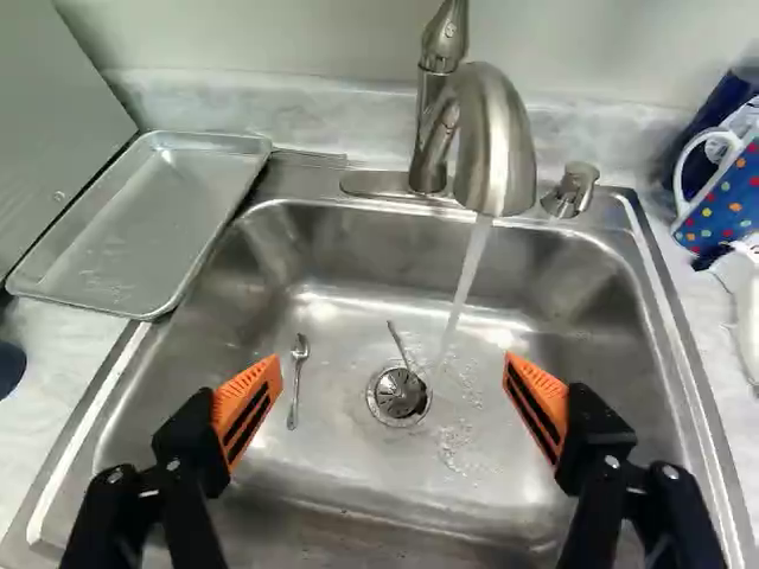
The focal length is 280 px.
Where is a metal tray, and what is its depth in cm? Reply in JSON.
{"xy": [148, 225], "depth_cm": 38.9}
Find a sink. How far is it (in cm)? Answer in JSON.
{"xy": [343, 480], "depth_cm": 41.9}
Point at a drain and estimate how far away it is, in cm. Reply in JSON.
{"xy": [397, 392], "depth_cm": 48.4}
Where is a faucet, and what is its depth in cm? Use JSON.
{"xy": [495, 144], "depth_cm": 16.2}
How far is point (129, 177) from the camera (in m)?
0.432
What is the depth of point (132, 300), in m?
0.327
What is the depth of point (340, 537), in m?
0.333
